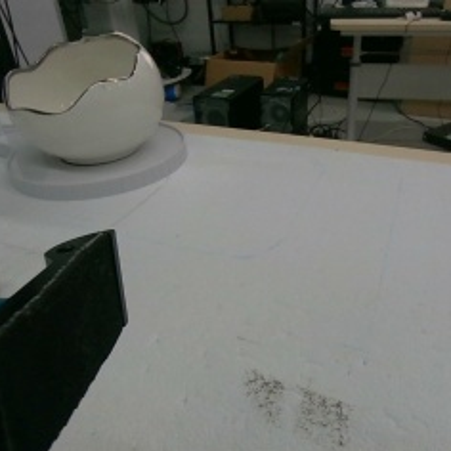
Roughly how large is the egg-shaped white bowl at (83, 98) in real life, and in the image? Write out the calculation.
Actual size ≈ 12.6 cm
Edges: (12, 121), (160, 84)
Size in pixels = sqrt((160 - 12)^2 + (121 - 84)^2) = 153 px
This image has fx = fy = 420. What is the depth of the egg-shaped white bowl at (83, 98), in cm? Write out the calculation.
Distance = focal length * actual size / size in pixels = 420 * 12.6 / 153 = 34.6 cm
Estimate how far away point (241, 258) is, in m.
0.278
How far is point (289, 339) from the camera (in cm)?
21.8
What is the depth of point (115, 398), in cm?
19.0
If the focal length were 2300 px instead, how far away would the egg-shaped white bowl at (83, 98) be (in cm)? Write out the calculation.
Distance = focal length * actual size / size in pixels = 2300 * 12.6 / 153 = 189.4 cm
